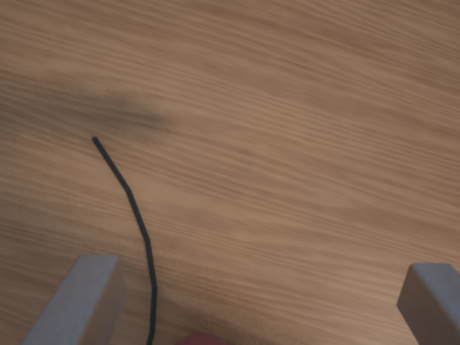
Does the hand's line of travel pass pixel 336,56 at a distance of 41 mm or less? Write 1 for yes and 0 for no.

0

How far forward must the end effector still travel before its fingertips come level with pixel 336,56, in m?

Pixel 336,56 is 0.20 m ahead.

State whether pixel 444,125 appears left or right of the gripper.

From what I can see, right.

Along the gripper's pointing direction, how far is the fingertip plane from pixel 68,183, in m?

About 0.13 m along the axis.

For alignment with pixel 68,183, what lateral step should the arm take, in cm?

13 cm left or so.

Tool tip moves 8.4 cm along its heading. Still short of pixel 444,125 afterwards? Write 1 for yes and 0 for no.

1

